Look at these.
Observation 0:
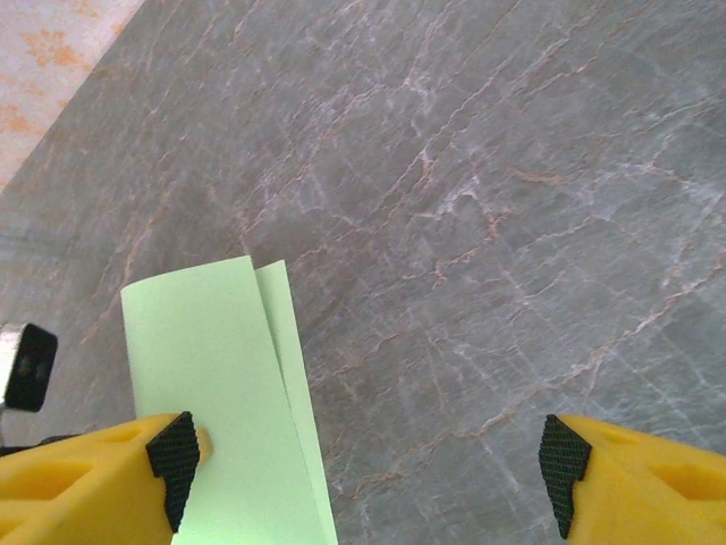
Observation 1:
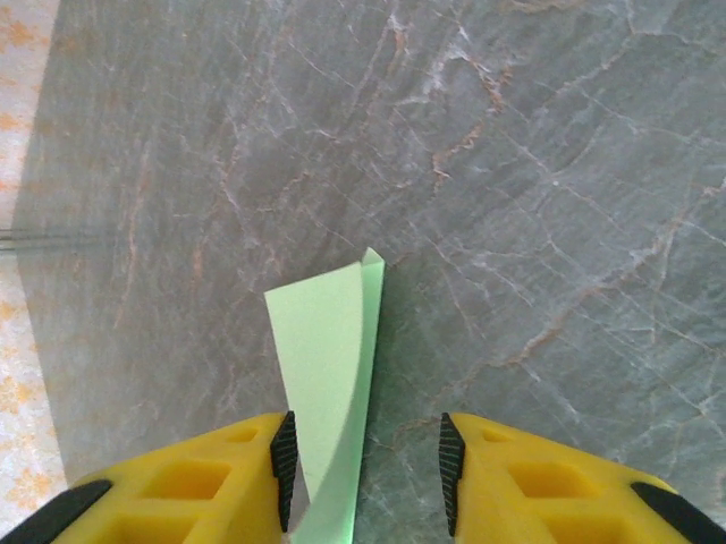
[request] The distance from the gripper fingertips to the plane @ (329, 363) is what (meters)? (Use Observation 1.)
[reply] 0.117 m.
